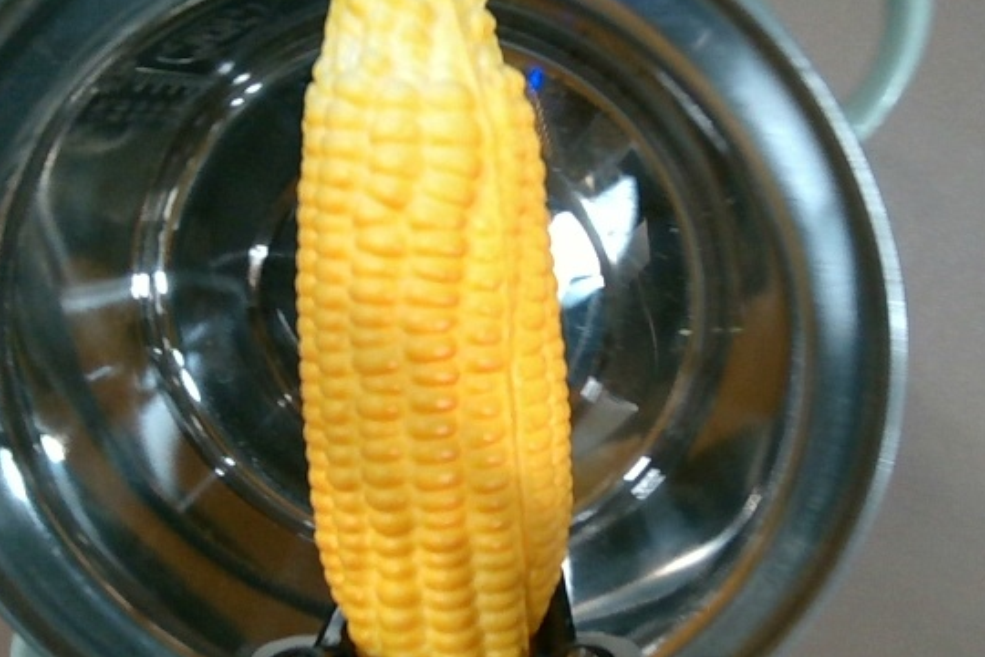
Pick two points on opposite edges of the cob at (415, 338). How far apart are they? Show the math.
True size ≈ 4.1 cm
Edge pixels: (301, 347), (559, 327)
Size in pixels = √((559 − 301)² + (347 − 327)²) = 259 px
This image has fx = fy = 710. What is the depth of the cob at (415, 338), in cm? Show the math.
Distance = focal length × true size / size in pixels = 710 × 4.1 / 259 = 11.2 cm
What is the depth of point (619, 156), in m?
0.212
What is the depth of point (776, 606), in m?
0.181
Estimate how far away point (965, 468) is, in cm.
30.8
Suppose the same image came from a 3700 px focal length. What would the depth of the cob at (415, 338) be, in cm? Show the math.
Distance = focal length × true size / size in pixels = 3700 × 4.1 / 259 = 58.6 cm
